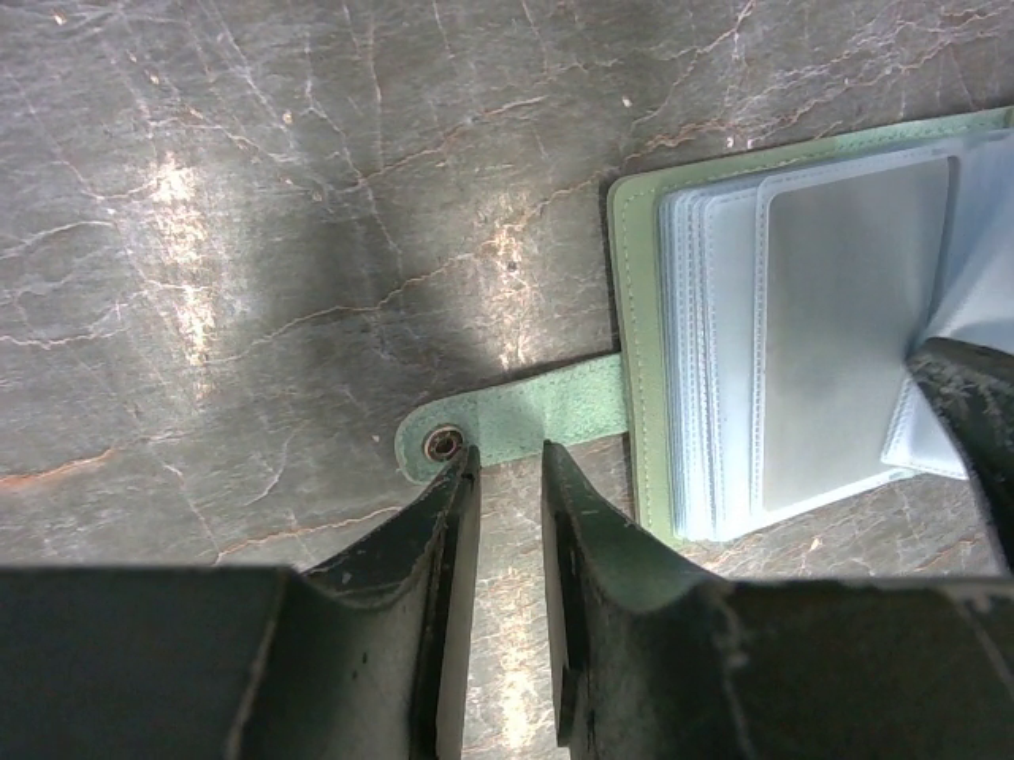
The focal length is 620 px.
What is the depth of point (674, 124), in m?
0.14
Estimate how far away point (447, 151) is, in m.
0.12
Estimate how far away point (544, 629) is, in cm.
17.8
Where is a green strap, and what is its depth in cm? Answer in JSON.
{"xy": [572, 404], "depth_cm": 15.3}
